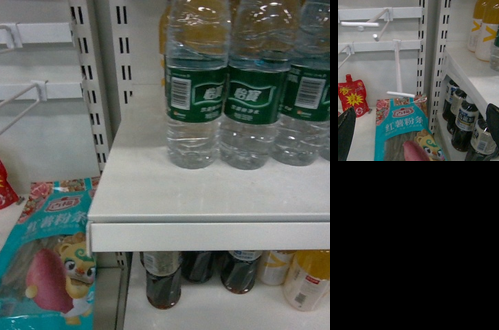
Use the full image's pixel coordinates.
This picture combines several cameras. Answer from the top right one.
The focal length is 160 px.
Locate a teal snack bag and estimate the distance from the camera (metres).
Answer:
[408, 138], 0.448 metres

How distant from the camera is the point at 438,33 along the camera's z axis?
531 mm

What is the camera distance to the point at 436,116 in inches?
27.53

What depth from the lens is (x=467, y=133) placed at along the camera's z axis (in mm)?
488

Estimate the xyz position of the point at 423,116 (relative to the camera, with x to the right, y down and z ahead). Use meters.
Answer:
(0.017, 0.123, 0.540)

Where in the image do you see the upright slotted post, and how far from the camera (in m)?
(435, 55), 0.575 m

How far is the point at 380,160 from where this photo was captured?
1.358ft

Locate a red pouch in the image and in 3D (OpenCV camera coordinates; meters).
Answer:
(351, 96), at (-0.234, 0.056, 0.538)

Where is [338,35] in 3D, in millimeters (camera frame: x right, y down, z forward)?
(-245, -140, 467)

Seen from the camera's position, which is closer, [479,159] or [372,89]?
[479,159]

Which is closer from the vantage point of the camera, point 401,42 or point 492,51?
point 492,51

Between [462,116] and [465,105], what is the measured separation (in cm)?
3.5

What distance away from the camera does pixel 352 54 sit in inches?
20.07

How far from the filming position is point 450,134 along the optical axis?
0.60 meters

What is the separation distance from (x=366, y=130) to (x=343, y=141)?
0.49 metres

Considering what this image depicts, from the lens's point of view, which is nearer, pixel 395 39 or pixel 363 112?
pixel 395 39

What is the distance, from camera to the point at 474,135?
428mm

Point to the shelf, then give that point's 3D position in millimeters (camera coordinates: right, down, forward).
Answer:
(481, 82), at (136, 5, 358)

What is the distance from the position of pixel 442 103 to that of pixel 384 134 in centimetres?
29.3

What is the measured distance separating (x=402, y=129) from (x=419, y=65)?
0.24 meters

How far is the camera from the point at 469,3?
1.613ft
